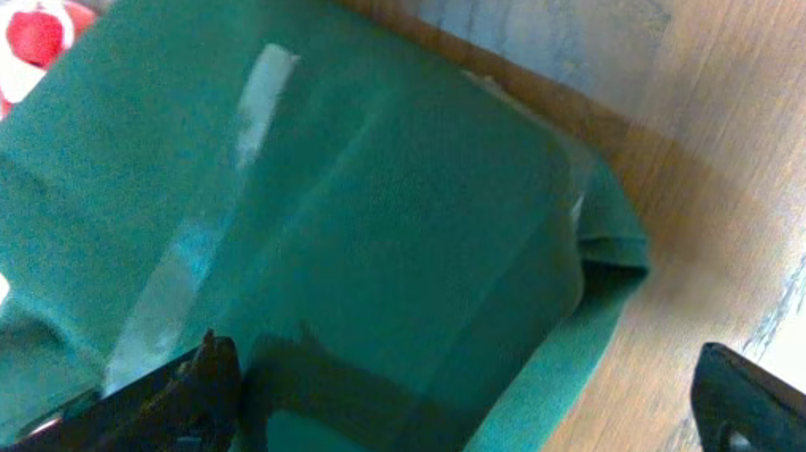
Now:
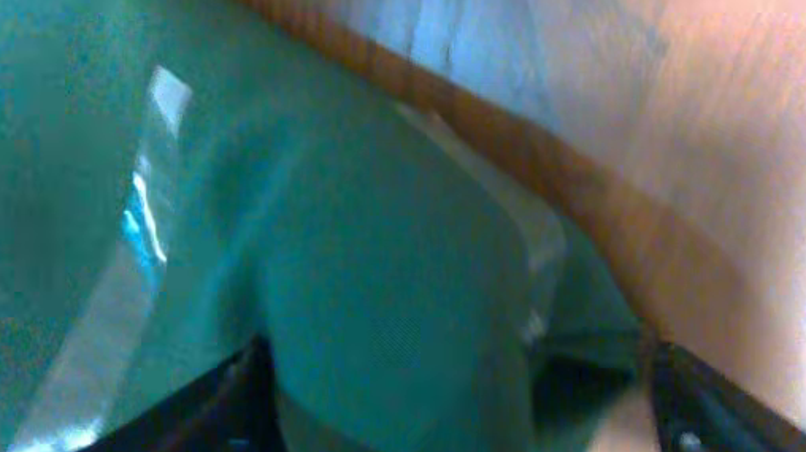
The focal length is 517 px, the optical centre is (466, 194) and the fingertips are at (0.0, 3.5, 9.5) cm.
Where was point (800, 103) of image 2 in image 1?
[769, 51]
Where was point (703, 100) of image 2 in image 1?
[698, 54]
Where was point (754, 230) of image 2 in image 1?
[739, 145]
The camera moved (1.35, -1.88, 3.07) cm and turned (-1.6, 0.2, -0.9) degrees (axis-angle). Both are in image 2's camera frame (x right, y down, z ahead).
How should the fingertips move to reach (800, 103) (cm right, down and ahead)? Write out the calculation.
Match in image 1: (769, 51)
Lens distortion: small
Corrected for the turn = (769, 51) rotated by (1.6, -0.2, 0.9) degrees = (771, 40)
Parallax in y = 40 - 103 = -63 px
Pixels from centre = 40 - 194 = -154 px
Depth = (focal length * move down - pixels from centre * move ahead) / parallax = (517 * (-1.88) - (-154) * 3.07) / (-63) = (-971.96 - (-472.78)) / (-63) = -499.18 / (-63) = 7.9 cm
Right of the camera = (x - centre x) * depth / focal length = (800 - 466) * 7.9 / 517 = 5.1 cm
Down from the camera = (y - centre y) * depth / focal length = (103 - 194) * 7.9 / 517 = -1.4 cm
From the fingertips = (right, down, depth) - fingertips = (5.1, -1.4, 7.9) - (0.0, 3.5, 9.5) = (5.1, -4.9, -1.6) cm
Between the fingers? no
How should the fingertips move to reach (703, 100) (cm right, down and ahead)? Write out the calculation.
Match in image 1: (698, 54)
Lens distortion: small
Corrected for the turn = (698, 54) rotated by (1.6, -0.2, 0.9) degrees = (700, 42)
Parallax in y = 42 - 100 = -58 px
Pixels from centre = 42 - 194 = -152 px
Depth = (focal length * move down - pixels from centre * move ahead) / parallax = (517 * (-1.88) - (-152) * 3.07) / (-58) = (-971.96 - (-466.64)) / (-58) = -505.32 / (-58) = 8.7 cm
Right of the camera = (x - centre x) * depth / focal length = (703 - 466) * 8.7 / 517 = 4.0 cm
Down from the camera = (y - centre y) * depth / focal length = (100 - 194) * 8.7 / 517 = -1.6 cm
From the fingertips = (right, down, depth) - fingertips = (4.0, -1.6, 8.7) - (0.0, 3.5, 9.5) = (4.0, -5.1, -0.8) cm
Between the fingers? no
